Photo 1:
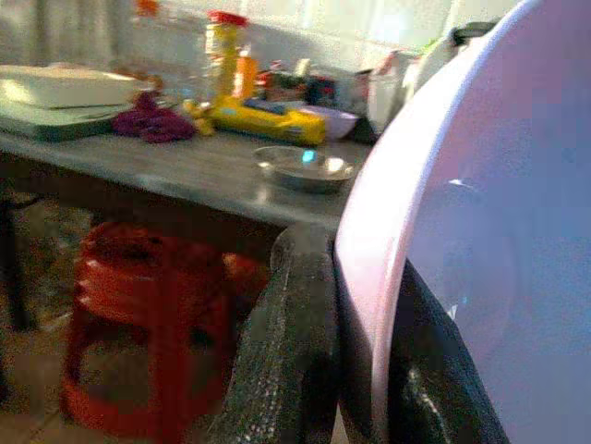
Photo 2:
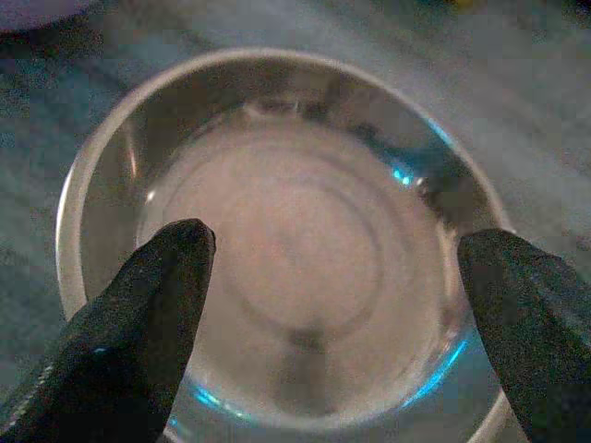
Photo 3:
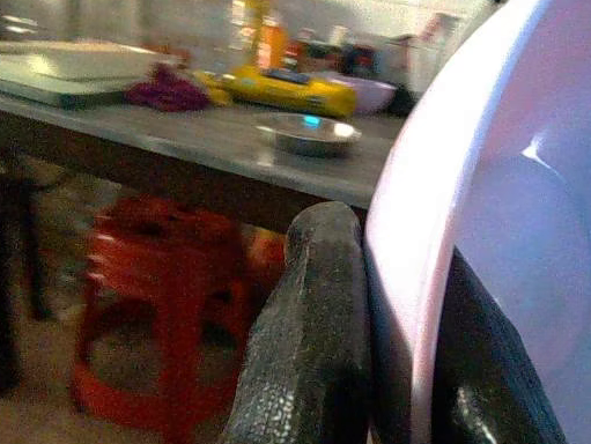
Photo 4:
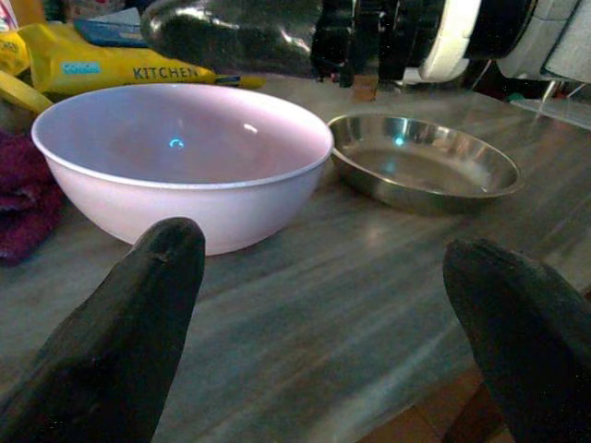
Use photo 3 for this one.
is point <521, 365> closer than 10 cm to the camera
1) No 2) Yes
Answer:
2
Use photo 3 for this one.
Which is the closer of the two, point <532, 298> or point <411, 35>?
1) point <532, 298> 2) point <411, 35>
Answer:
1
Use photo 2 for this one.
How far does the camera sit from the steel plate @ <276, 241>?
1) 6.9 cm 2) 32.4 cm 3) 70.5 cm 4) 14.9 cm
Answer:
4
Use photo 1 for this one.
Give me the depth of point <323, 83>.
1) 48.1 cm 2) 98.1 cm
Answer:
2
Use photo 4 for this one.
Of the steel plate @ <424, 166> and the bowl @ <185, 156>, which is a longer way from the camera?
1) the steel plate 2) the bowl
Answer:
1
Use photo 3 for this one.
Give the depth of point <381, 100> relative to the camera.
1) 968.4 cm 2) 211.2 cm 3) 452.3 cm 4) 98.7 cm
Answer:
4
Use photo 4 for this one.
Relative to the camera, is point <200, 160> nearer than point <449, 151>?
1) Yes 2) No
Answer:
1
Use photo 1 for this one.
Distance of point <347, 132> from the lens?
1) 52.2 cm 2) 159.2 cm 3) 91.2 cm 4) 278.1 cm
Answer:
3
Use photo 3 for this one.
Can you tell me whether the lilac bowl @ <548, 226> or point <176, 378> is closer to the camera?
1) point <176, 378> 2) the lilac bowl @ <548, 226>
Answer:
2
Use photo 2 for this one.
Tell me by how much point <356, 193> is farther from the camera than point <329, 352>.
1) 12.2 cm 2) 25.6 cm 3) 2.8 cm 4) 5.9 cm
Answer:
3
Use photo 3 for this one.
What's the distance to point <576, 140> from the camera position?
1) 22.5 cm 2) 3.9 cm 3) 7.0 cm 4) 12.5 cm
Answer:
4
